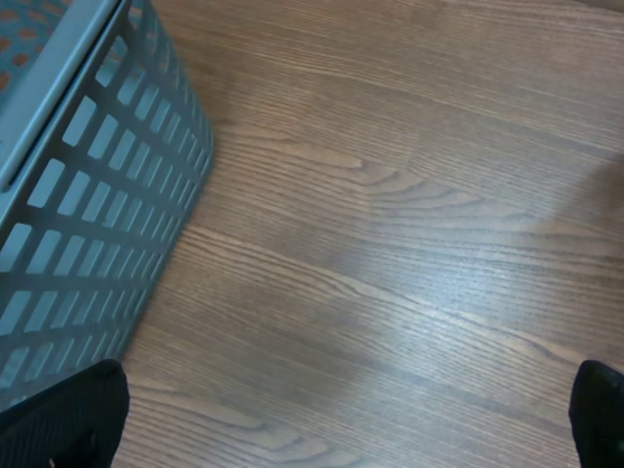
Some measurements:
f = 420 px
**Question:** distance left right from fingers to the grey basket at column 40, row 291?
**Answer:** Left by 174mm.

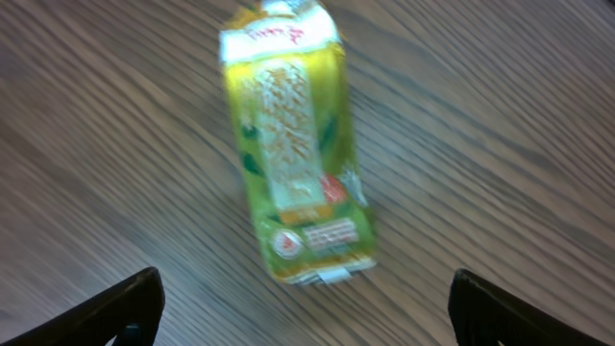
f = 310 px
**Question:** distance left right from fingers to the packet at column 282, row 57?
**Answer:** Left by 11mm.

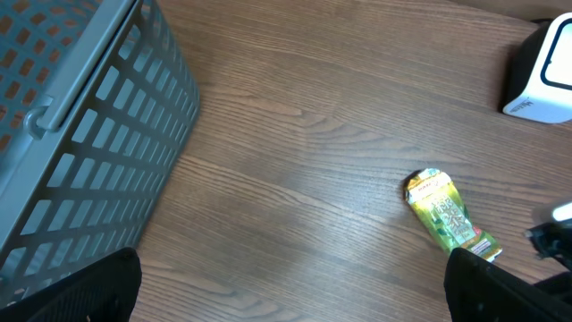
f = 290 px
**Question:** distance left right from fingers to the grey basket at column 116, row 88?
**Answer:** Left by 134mm.

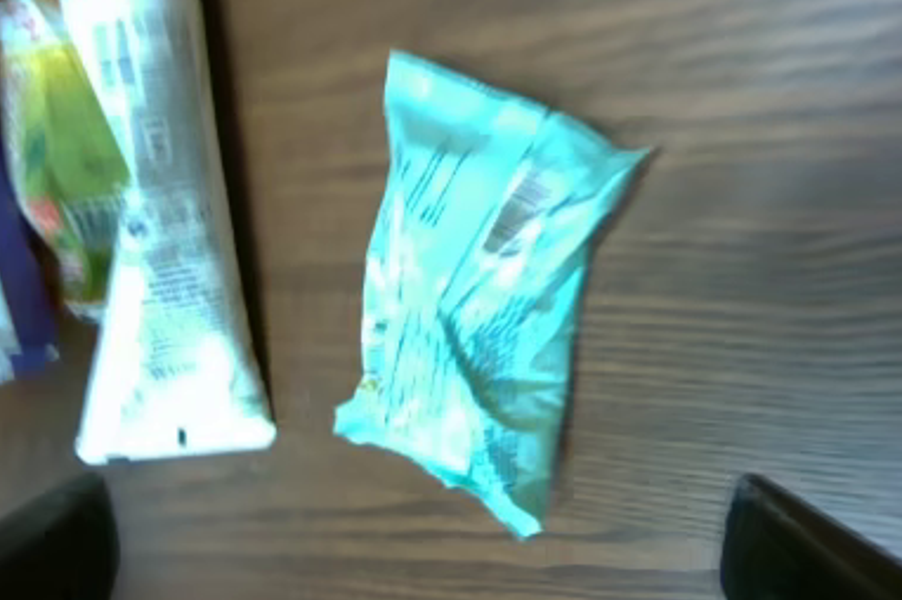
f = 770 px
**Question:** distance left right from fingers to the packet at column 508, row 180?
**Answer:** Right by 25mm.

